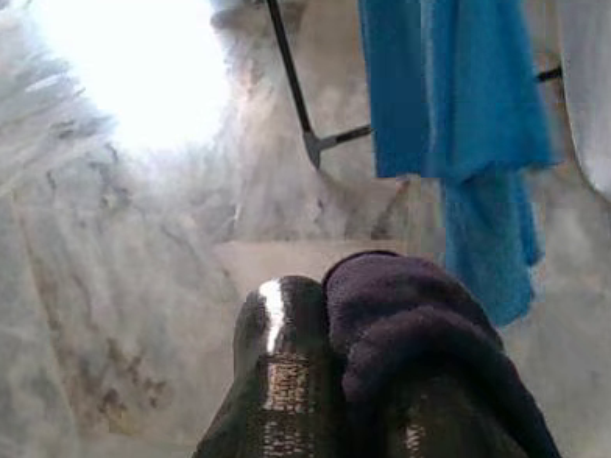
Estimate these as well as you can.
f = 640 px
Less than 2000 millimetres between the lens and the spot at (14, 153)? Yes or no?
Yes
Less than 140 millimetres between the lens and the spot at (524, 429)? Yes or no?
Yes
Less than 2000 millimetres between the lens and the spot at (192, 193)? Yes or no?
Yes
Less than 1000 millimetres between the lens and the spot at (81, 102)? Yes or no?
No
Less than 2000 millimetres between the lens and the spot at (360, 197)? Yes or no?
Yes
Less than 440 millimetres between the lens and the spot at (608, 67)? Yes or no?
No
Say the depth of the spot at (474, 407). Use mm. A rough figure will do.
About 62 millimetres
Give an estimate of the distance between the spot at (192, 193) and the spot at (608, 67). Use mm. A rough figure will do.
About 717 millimetres
